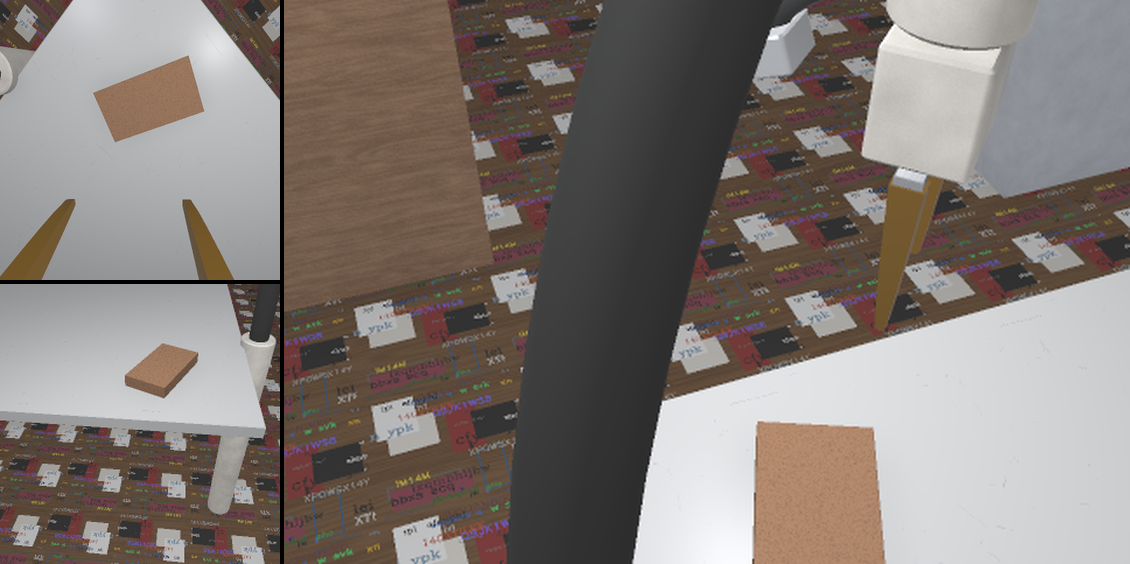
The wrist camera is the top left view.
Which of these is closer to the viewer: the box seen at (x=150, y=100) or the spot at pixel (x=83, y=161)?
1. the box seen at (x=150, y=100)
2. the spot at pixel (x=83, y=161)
1. the box seen at (x=150, y=100)
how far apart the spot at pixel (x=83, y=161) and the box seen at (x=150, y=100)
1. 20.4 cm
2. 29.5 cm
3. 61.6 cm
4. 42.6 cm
1. 20.4 cm
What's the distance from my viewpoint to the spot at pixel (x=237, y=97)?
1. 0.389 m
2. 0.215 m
1. 0.389 m
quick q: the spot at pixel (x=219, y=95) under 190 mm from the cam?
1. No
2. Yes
1. No
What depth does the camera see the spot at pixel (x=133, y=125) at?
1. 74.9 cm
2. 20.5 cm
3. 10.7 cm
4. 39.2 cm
4. 39.2 cm
